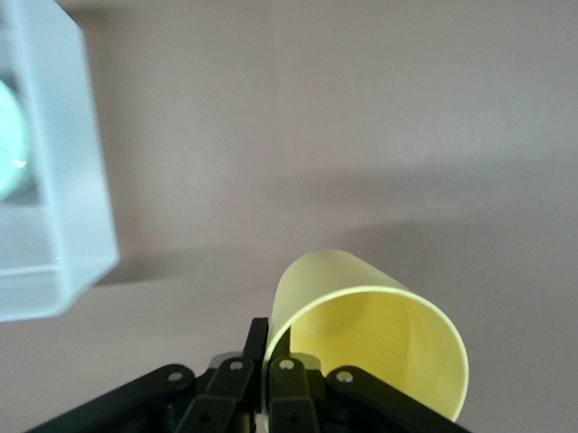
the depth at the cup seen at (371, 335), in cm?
21.1 centimeters
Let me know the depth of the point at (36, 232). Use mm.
321 millimeters
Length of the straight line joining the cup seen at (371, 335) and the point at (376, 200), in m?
0.152 meters
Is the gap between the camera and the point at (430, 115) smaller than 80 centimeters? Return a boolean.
True
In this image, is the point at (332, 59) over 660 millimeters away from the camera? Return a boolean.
False
